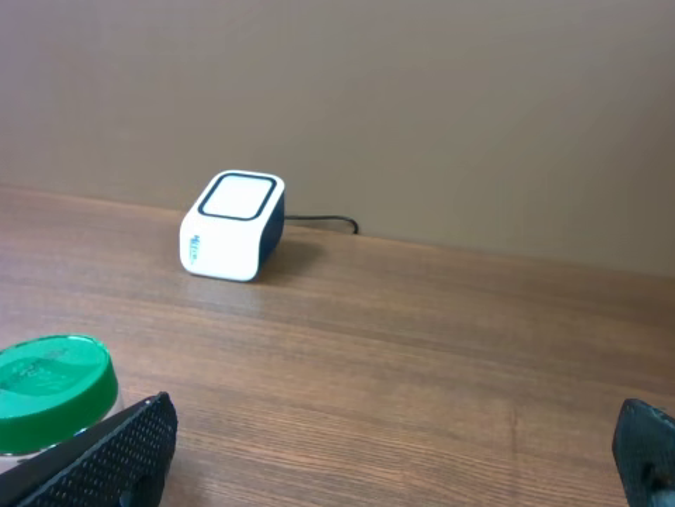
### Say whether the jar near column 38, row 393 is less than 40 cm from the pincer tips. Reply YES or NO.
YES

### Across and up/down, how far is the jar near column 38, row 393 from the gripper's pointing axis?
left by 17.6 cm, then down by 8.4 cm

